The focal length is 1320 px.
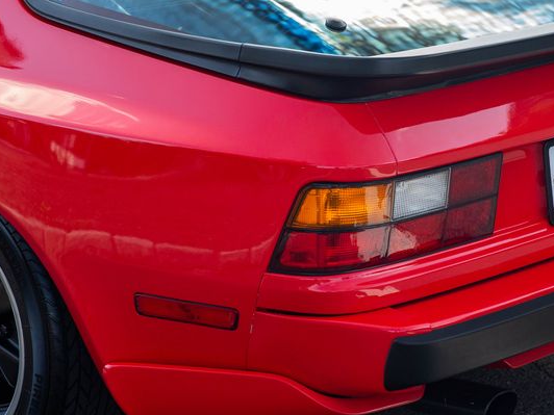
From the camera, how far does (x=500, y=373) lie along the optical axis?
356 centimetres

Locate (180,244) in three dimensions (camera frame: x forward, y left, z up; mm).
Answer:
(2569, 185, -72)

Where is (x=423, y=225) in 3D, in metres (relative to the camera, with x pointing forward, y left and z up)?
(2.54, -0.28, -0.03)

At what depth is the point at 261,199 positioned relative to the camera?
2487 millimetres

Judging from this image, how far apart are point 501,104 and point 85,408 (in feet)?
3.64

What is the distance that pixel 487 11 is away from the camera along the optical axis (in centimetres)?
286

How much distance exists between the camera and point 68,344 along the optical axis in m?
2.82

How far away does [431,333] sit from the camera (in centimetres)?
247

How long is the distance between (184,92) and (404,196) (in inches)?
18.9

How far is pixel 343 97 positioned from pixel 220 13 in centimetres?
39

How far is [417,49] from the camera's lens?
8.52 ft

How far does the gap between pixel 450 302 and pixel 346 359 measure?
9.7 inches

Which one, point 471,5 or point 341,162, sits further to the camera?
point 471,5

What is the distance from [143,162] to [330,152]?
39 cm

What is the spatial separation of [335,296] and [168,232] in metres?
0.36

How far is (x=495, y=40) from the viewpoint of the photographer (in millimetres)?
2569

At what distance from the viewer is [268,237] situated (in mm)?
2492

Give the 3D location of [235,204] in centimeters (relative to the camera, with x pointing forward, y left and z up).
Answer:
(251, 8, 1)

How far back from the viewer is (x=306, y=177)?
2.44 meters
